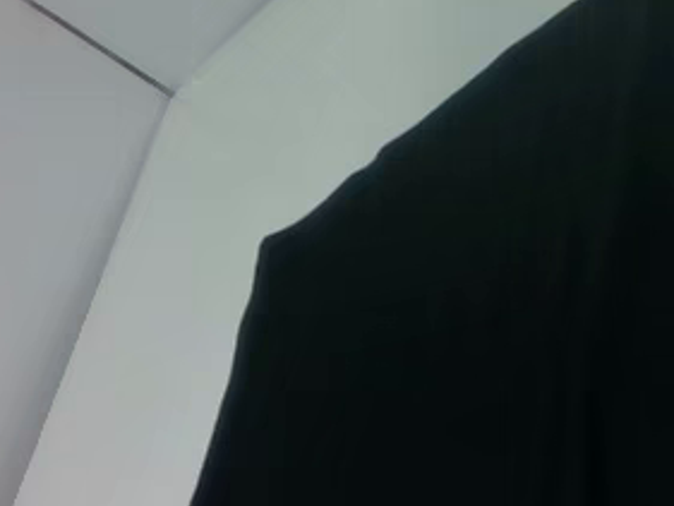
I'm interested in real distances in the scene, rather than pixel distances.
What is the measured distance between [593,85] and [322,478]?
0.214 m

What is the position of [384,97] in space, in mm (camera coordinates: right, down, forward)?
(28, -91, 848)

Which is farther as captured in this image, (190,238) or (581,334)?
(190,238)

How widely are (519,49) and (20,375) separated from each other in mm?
547

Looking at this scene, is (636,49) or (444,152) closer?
(636,49)

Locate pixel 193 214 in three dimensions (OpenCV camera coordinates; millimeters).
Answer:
(-100, -27, 1044)

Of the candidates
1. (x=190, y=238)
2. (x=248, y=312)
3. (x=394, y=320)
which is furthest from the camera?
(x=190, y=238)

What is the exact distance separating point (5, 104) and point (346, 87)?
0.374 m

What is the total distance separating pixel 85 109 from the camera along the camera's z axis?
121.9 cm

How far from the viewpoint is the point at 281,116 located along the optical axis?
0.991m

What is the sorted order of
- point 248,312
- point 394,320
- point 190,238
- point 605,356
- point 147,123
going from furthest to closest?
1. point 147,123
2. point 190,238
3. point 248,312
4. point 394,320
5. point 605,356

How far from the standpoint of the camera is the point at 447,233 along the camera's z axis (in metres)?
0.681

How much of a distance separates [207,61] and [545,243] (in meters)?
0.674

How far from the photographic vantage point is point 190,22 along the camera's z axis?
1.191 metres

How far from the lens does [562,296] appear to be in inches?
22.22

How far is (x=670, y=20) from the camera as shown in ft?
1.957

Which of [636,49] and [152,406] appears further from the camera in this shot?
[152,406]

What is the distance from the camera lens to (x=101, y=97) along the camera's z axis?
1.231 metres

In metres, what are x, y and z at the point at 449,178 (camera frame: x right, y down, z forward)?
(0.055, -0.036, 0.710)

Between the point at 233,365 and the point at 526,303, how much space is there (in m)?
0.274

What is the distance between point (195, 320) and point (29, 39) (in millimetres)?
390

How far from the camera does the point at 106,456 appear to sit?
92.7cm

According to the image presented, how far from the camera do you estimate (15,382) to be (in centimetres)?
111.0
